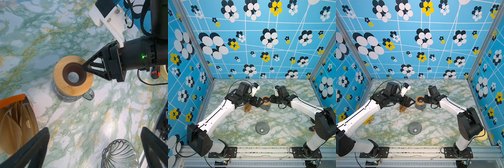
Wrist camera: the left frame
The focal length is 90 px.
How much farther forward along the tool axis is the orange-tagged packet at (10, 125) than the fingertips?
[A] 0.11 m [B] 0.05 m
B

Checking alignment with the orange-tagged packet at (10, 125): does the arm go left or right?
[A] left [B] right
A

